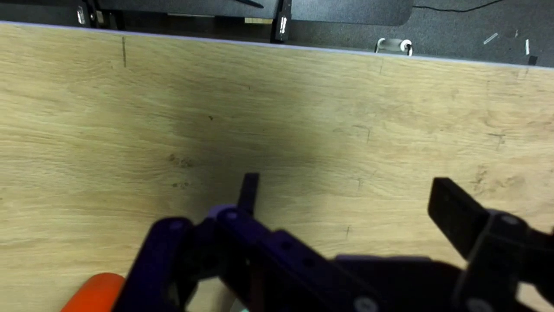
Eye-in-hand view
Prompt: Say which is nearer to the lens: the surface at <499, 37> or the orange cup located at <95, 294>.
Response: the orange cup located at <95, 294>

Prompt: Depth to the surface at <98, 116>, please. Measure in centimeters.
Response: 30.0 centimeters

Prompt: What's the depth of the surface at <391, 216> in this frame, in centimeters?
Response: 38.0 centimeters

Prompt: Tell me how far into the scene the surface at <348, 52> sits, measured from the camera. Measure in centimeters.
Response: 30.5 centimeters

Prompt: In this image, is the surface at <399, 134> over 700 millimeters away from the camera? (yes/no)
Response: no

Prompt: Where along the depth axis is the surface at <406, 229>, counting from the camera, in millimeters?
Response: 390 millimeters

